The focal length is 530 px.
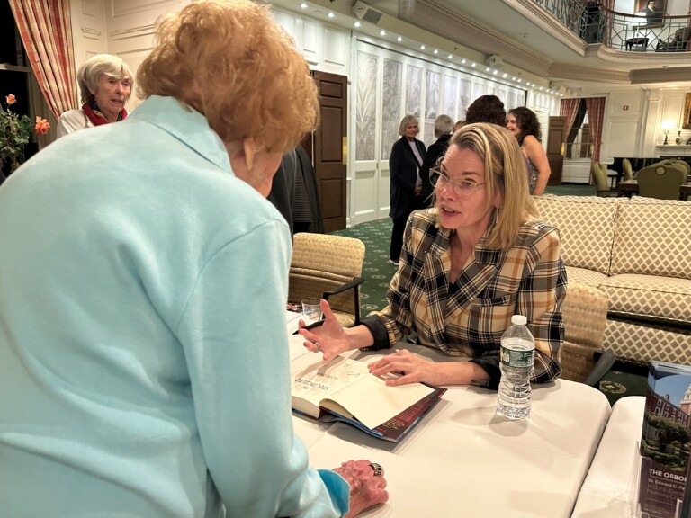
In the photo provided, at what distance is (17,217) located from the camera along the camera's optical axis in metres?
0.59

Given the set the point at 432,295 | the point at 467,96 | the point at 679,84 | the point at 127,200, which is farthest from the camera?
the point at 679,84

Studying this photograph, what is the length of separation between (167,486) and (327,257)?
90.3 inches

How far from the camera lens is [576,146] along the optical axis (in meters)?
17.6

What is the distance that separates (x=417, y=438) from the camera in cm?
114

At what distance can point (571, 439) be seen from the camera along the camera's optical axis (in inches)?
45.4

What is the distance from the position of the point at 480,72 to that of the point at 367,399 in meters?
11.7

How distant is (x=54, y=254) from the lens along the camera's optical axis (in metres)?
0.57

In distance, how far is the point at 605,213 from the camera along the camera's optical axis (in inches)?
151

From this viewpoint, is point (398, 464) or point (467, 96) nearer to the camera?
point (398, 464)

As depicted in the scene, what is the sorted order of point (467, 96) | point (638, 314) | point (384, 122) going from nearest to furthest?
point (638, 314), point (384, 122), point (467, 96)

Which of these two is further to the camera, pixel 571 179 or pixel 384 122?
pixel 571 179

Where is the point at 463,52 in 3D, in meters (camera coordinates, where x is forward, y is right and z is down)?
(10.32, 2.31, -4.03)

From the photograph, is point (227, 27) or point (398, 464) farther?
point (398, 464)

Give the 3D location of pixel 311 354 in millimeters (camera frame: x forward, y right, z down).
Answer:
(1551, -99, 281)

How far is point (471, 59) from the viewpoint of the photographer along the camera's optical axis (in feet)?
34.6

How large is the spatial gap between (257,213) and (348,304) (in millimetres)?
2372

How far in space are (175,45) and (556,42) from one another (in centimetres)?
1290

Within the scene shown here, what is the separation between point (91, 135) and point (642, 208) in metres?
3.94

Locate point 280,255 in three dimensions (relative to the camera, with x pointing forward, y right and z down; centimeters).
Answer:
(61, -8, 0)

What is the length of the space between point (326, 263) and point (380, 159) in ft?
21.3

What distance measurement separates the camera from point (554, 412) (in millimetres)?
1274

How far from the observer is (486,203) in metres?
1.62
